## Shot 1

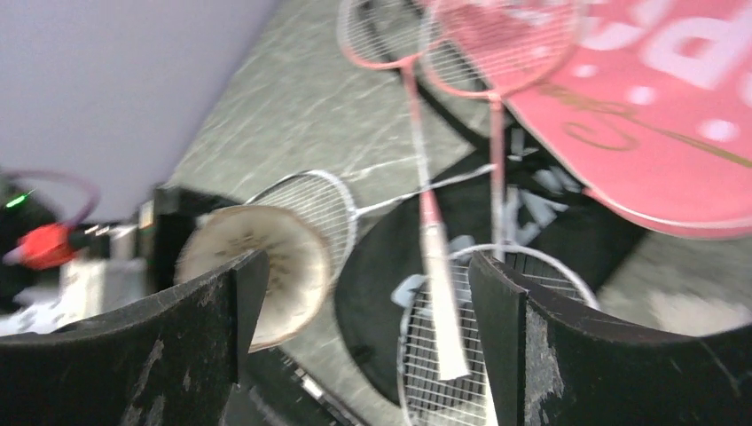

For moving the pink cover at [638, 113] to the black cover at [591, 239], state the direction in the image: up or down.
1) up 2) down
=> 2
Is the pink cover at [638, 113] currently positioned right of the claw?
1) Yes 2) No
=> 1
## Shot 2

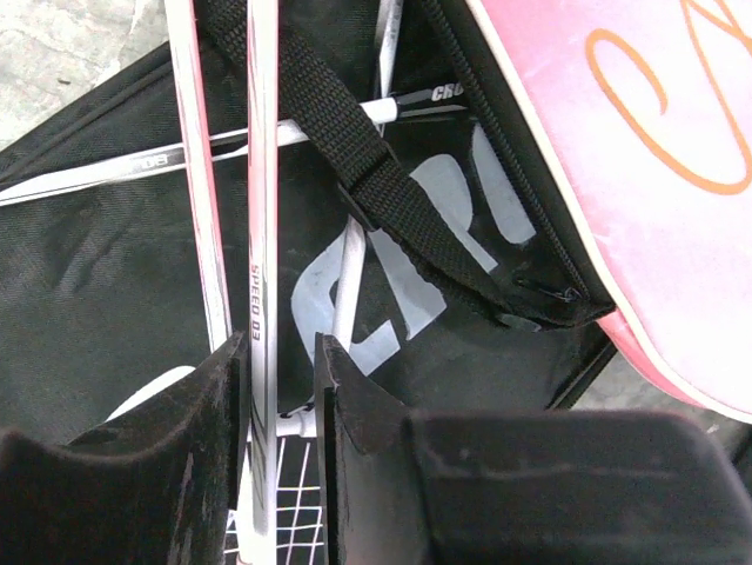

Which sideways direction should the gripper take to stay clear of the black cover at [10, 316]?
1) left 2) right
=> 2
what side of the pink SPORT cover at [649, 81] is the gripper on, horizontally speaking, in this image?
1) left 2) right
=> 1
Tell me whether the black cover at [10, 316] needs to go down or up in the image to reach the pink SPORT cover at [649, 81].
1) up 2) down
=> 1
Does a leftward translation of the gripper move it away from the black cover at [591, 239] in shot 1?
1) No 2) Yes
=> 2
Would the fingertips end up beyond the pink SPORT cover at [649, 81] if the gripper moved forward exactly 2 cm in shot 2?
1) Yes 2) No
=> 2
